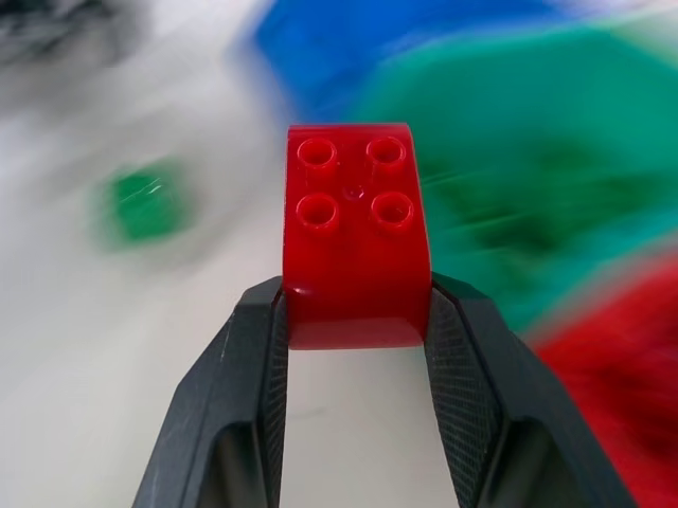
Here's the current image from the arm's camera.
Question: Guess how far point [412, 291] is from the lens. In inches, please. A rough figure will do. Number only.
Answer: 3

Question: How do point [385, 305] and point [271, 456] compare, which is closer to the camera?
Answer: point [271, 456]

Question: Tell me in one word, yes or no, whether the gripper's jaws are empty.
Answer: No

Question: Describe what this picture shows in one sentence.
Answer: A dark two-fingered gripper holds a red toy brick above a pale surface, with blurry green, blue and red objects in the background.

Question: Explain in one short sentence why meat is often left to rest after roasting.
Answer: Resting helps the meat hold on to its juices when it is cut.

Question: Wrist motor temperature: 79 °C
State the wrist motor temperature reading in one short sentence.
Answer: The wrist motor temperature is 79 °C.

Question: Looking at this photo, is point [444, 393] or point [325, 155] farther from where the picture was taken?
Answer: point [325, 155]

Question: Compute the depth of the red block seen at [356, 235] in camera coordinates. In inches, please. A rough figure will do. Number only.
Answer: 4

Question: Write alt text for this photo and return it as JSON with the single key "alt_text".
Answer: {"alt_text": "A red toy brick held between two dark gripper fingers, with blurred colourful objects behind it"}

